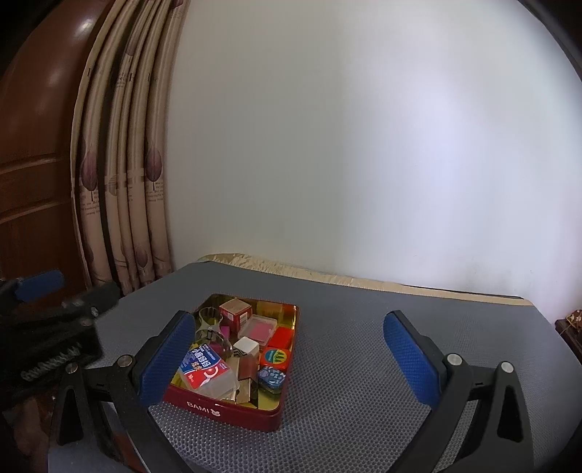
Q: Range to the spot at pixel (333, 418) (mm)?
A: 219
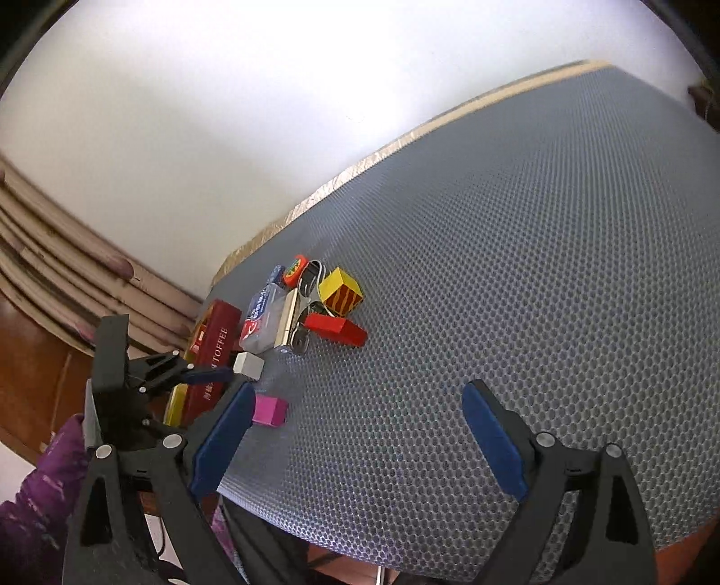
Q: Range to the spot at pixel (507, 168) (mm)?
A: 213
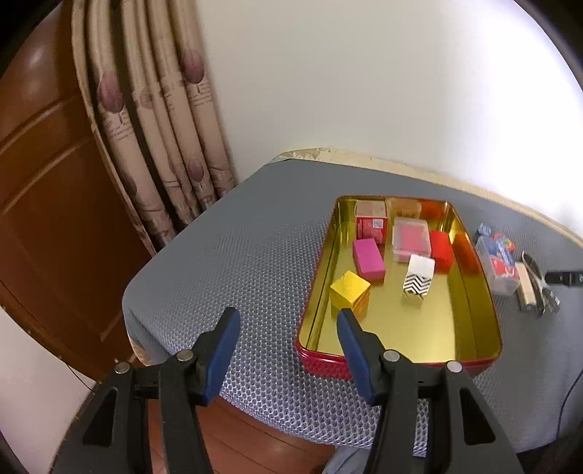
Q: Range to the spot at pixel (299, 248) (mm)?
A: 320
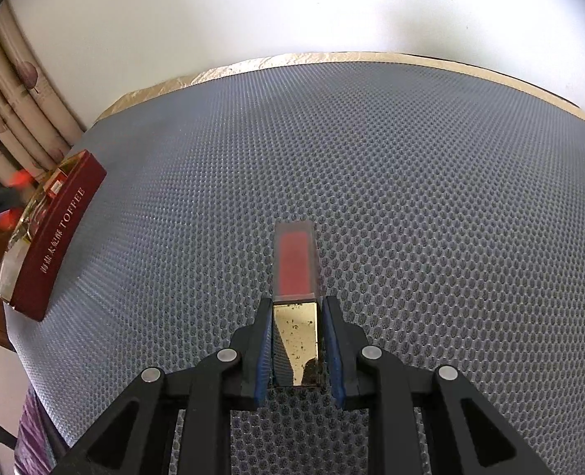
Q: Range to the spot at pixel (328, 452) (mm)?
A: 93
